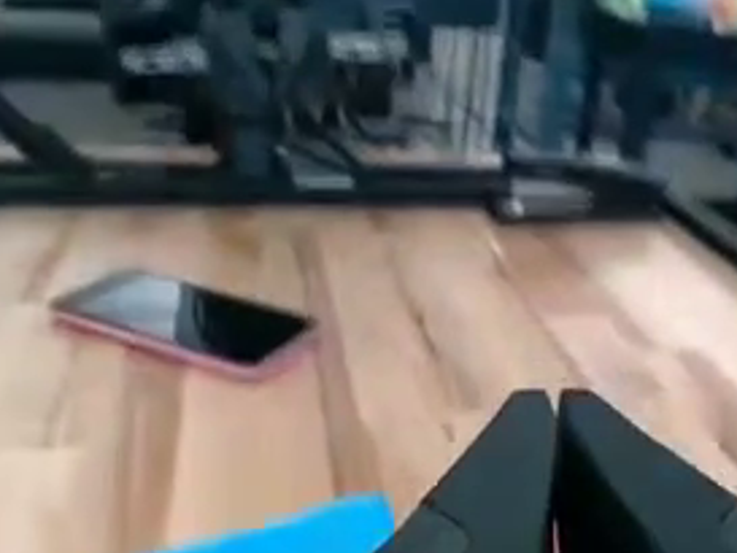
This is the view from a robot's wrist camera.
Measured from the camera, is the spot at (122, 527) farther than the spot at (282, 179)?
Options: Yes | No
No
Need to know the nearer one: the spot at (187, 414) or the spot at (47, 227).
Options: the spot at (47, 227) | the spot at (187, 414)
the spot at (187, 414)
Can you see whether the spot at (201, 47) or the spot at (284, 230) is farther from the camera?
Options: the spot at (201, 47) | the spot at (284, 230)
the spot at (284, 230)
How far away from the viewer does the spot at (425, 254) sit?
Options: 16in | 26in | 10in | 7in
26in
How far is the spot at (425, 254) from the spot at (282, 179)?
Options: 10in | 6in
6in
